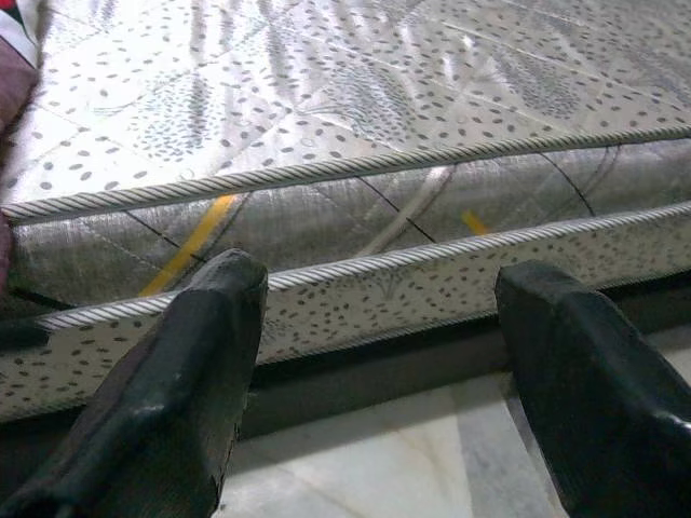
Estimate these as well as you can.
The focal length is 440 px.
[request] Measure the surface at 437,440 to the surface at 500,423, straight line. (Unit: millimetres) Just the number.
[reply] 100
[request] Depth estimate for the surface at 397,78, please. (Unit: millimetres) Just the number.
[reply] 367
[request] Camera distance of the surface at 437,440 (millimetres)? Just the number.
[reply] 611
[request] Find the distance between the surface at 282,172 and the camera. (Unit: millimetres) Just the number.
[reply] 285
[request] I want to know how far the surface at 618,182 is from the surface at 282,172. (Unit: millimetres) Just the number.
[reply] 270
[request] How much more depth does the surface at 618,182 have than the surface at 317,159 (millimetres)? Just the number.
[reply] 57
